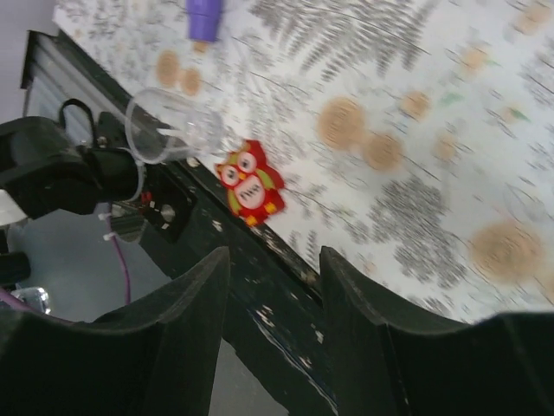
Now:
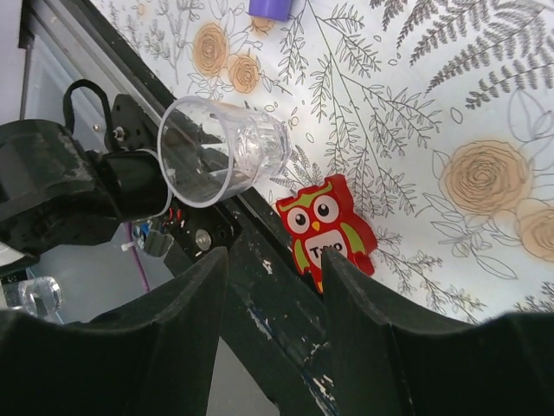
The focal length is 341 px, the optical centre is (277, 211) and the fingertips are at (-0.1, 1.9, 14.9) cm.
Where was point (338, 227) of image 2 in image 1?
[255, 173]
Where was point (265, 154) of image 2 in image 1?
[203, 131]
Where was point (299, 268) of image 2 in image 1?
[233, 212]
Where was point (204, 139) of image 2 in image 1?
[160, 126]
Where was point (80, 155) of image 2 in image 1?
[71, 143]
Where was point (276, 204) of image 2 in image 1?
[215, 168]
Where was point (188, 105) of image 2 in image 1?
[145, 98]
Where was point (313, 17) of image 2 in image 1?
[230, 37]
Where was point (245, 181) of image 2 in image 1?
[186, 147]
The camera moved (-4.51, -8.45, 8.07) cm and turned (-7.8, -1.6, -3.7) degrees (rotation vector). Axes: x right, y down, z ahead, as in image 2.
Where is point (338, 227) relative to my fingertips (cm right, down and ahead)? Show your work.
Match in image 1: (255, 173)
Lens distortion: small
Without the rotation = (255, 173) rotated by (7.8, 1.6, 3.7) degrees = (268, 124)
Parallax in y = 124 - 227 = -103 px
Pixels from centre = 124 - 211 = -87 px
Depth = (focal length × move down - pixels from centre × move ahead) / parallax = (341 × (-8.45) - (-87) × 8.07) / (-103) = (-2881.45 - (-702.09)) / (-103) = -2179.36 / (-103) = 21.2 cm
Right of the camera = (x - centre x) × depth / focal length = (338 - 277) × 21.2 / 341 = 3.8 cm
Down from the camera = (y - centre y) × depth / focal length = (227 - 211) × 21.2 / 341 = 1.0 cm
From the fingertips = (right, down, depth) - fingertips = (3.8, 1.0, 21.2) - (-0.1, 1.9, 14.9) = (3.9, -0.9, 6.3) cm
Between the fingers? no
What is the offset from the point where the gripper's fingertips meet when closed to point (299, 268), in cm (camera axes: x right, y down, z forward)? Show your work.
Match in image 1: (233, 212)
Lens distortion: small
Without the rotation = (233, 212) rotated by (7.8, 1.6, 3.7) degrees = (244, 163)
Parallax in y = 163 - 268 = -105 px
Pixels from centre = 163 - 211 = -48 px
Depth = (focal length × move down - pixels from centre × move ahead) / parallax = (341 × (-8.45) - (-48) × 8.07) / (-105) = (-2881.45 - (-387.36)) / (-105) = -2494.09 / (-105) = 23.8 cm
Right of the camera = (x - centre x) × depth / focal length = (299 - 277) × 23.8 / 341 = 1.5 cm
Down from the camera = (y - centre y) × depth / focal length = (268 - 211) × 23.8 / 341 = 4.0 cm
From the fingertips = (right, down, depth) - fingertips = (1.5, 4.0, 23.8) - (-0.1, 1.9, 14.9) = (1.6, 2.1, 8.9) cm
Between the fingers? no
